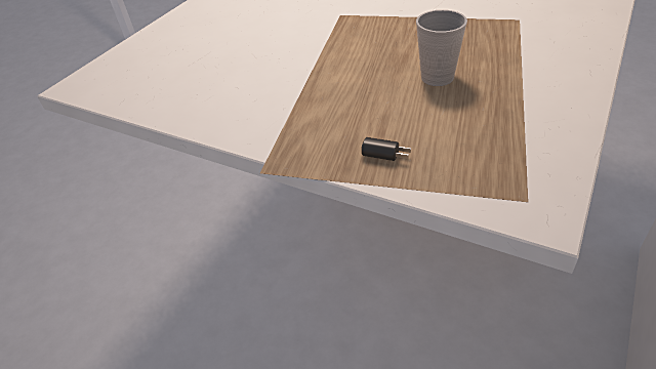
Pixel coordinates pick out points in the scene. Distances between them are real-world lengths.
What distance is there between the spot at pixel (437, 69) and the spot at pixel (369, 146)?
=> 18.9 cm
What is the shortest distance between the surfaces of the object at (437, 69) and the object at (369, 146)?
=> 16.2 cm
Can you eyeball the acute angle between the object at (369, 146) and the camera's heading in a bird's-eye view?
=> 65 deg
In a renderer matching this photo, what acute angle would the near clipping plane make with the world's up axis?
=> 43 deg
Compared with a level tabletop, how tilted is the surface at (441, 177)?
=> 0 deg
